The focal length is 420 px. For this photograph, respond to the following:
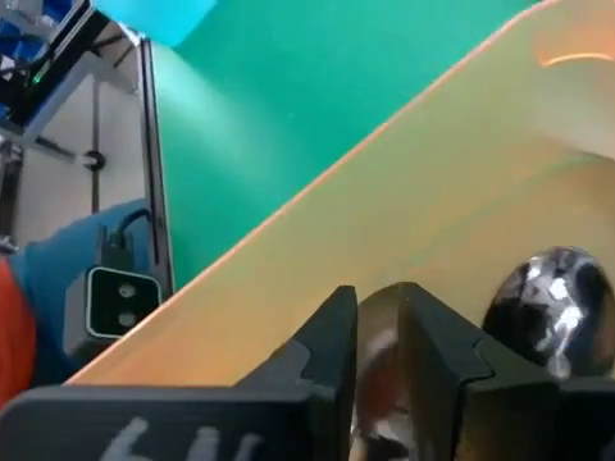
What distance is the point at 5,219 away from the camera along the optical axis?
275.2cm

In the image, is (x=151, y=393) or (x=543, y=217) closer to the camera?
(x=151, y=393)

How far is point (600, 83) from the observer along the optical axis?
110mm

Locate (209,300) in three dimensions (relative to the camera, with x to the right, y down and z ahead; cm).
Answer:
(-3.6, 2.6, 15.7)

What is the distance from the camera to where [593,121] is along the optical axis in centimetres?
12.4

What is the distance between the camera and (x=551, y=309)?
115mm

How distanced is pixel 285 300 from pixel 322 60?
6.16 inches

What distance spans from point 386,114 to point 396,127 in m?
0.10

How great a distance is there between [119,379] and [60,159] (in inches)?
107.78

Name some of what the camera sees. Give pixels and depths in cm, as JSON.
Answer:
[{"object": "shiny spoon bowl", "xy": [554, 314], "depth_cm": 11.4}]

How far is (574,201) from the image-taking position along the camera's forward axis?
0.468 feet

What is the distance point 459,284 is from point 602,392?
129mm

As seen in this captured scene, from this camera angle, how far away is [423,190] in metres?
0.14

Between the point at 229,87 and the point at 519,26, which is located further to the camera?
the point at 229,87

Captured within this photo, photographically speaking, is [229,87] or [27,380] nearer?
[229,87]

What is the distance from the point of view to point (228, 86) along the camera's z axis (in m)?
0.31

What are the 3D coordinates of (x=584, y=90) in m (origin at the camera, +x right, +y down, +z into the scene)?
(0.080, -0.041, 0.114)

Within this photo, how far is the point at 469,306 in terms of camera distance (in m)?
0.15
